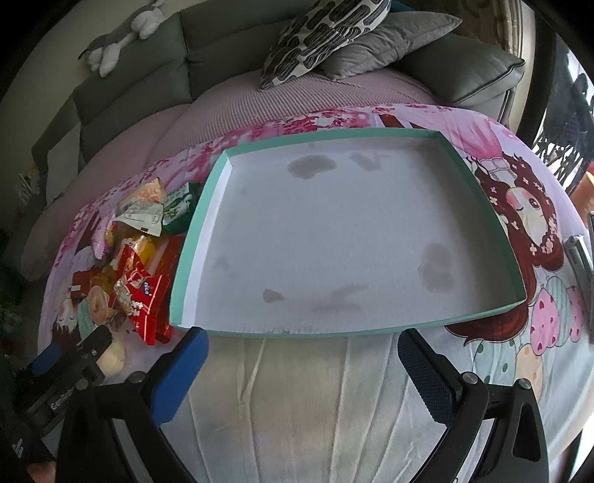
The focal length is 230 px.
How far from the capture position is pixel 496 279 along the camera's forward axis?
148mm

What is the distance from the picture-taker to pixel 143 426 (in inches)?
1.56

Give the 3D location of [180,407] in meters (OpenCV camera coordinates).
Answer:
(-0.106, 0.128, 0.151)

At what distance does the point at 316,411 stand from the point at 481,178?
0.314 meters

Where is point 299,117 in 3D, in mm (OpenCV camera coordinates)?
(-4, -241, 327)

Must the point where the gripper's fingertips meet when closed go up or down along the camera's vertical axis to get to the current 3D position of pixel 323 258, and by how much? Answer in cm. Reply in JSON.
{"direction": "up", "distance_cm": 3.9}

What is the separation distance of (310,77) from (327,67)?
0.049 metres

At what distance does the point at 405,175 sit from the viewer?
227 mm

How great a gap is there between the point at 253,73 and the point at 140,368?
843 mm

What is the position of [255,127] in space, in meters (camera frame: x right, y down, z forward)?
(-0.080, -0.234, 0.342)

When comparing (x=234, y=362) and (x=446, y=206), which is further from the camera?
(x=446, y=206)

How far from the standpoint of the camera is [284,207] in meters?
0.231

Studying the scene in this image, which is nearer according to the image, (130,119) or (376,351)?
(376,351)

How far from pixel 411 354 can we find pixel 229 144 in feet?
1.220

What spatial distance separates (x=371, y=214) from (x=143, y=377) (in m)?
0.212

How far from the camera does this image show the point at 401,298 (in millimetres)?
166

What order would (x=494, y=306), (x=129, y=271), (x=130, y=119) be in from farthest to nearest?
(x=130, y=119) → (x=129, y=271) → (x=494, y=306)

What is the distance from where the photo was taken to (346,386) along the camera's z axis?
0.471 feet

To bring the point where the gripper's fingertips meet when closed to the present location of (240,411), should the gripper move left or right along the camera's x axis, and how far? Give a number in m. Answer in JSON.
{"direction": "left", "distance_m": 0.048}

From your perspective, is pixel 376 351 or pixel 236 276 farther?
pixel 236 276

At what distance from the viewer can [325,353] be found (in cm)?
15.8

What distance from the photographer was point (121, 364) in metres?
0.171

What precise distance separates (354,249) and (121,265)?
23.3 cm

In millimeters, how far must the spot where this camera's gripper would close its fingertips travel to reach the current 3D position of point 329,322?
45

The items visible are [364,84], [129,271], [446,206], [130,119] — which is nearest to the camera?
[129,271]

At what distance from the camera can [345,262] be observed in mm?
190

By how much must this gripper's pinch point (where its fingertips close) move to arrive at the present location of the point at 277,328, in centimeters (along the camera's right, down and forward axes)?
(-1.9, 1.6, 4.4)
